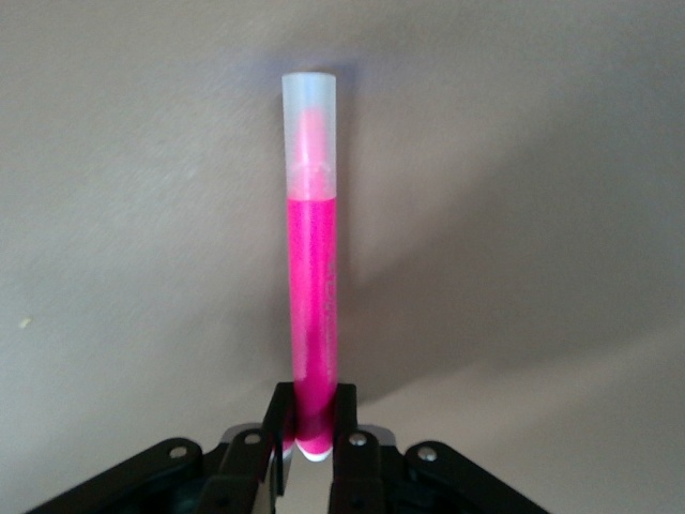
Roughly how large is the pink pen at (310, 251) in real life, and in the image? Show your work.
Actual span ~ 12.6 cm
Edge pixels: (308, 73), (314, 459)
Apparent span = sqrt((314 - 308)**2 + (459 - 73)**2) = 386 px
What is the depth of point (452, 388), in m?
0.165
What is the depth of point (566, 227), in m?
0.140
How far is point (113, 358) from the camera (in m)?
0.167
